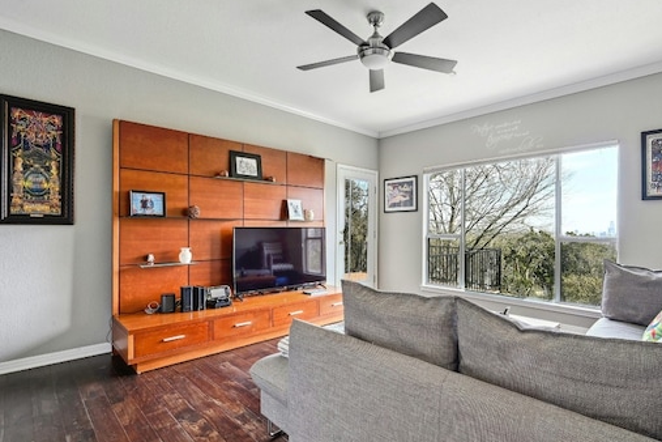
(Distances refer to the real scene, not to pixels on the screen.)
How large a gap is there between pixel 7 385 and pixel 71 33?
2.68m

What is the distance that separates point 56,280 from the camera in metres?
3.06

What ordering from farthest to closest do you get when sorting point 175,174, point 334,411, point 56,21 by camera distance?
point 175,174
point 56,21
point 334,411

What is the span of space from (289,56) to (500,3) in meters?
1.75

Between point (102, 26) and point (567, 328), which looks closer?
point (102, 26)

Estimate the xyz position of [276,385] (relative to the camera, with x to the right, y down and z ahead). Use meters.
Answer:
(-0.26, 0.80, 1.72)

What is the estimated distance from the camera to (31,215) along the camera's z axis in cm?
294

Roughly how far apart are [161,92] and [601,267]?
475 centimetres

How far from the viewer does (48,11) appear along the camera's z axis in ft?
8.83

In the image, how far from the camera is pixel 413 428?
3.59ft

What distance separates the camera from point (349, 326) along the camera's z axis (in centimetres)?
152

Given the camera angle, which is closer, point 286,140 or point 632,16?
point 632,16

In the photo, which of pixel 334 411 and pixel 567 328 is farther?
pixel 567 328

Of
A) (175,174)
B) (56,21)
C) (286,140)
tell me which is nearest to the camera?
(56,21)

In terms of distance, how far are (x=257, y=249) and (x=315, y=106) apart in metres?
1.95

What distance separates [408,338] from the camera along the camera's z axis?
1.29m

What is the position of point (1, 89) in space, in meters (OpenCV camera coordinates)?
(-2.47, -0.99, 2.87)

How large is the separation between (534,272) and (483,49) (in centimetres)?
252

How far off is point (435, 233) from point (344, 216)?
135 centimetres

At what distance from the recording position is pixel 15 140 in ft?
9.49

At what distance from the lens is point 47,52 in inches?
120

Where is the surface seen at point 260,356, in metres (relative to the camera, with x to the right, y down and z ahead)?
(-0.61, 1.21, 3.17)

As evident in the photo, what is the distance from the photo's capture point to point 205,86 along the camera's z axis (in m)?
3.85
